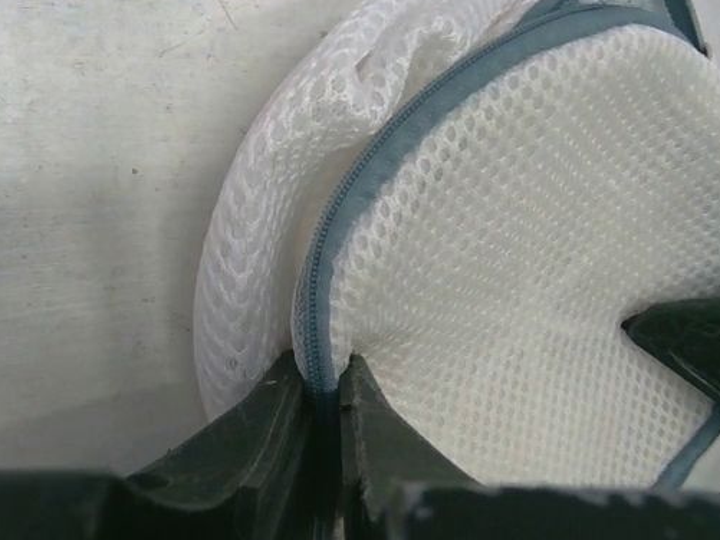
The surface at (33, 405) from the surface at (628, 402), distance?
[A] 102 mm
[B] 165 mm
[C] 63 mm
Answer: B
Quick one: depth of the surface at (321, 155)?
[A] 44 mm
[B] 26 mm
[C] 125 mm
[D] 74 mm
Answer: C
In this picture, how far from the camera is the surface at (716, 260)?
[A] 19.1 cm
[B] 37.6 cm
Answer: A
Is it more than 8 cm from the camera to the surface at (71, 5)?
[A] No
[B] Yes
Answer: B
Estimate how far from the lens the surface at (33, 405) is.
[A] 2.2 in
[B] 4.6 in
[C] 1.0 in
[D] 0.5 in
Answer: B
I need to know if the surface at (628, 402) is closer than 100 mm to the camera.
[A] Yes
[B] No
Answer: B
